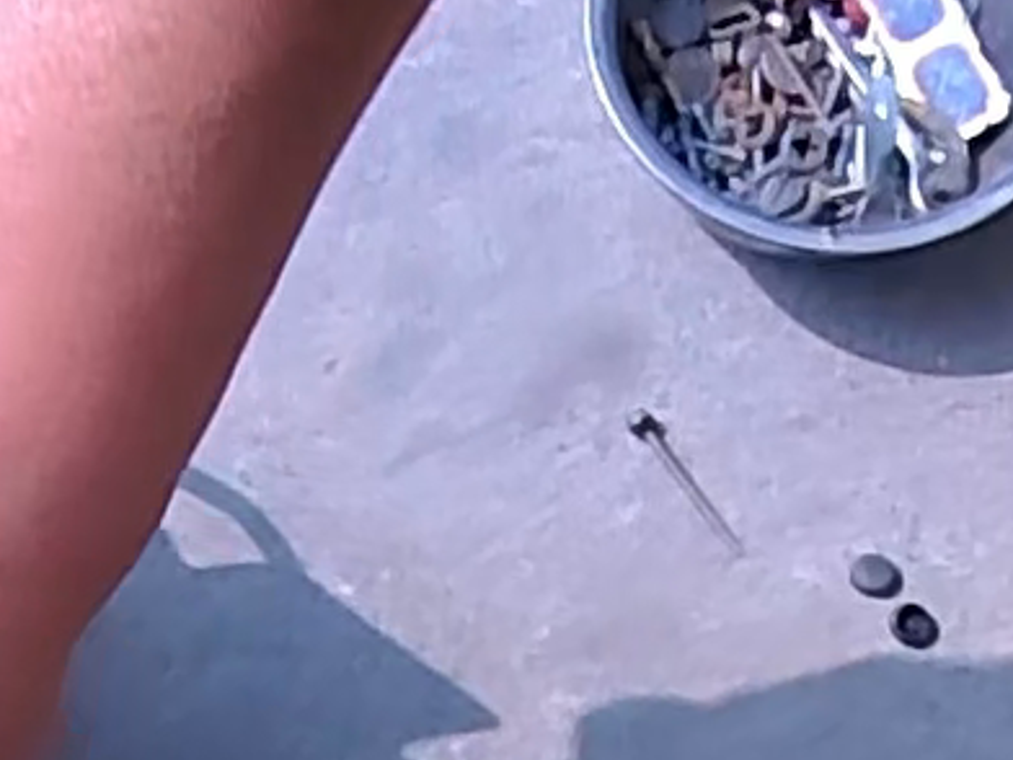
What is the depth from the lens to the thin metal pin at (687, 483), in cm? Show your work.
Opposite edges: (630, 415), (743, 550)
True span parallel to the image plane ≈ 7.0 cm
Apparent span = √((743 - 630)² + (550 - 415)²) = 176 px
Focal length ≈ 1610 px
Depth = focal length · true span / apparent span = 1610 · 7.0 / 176 = 64.0 cm
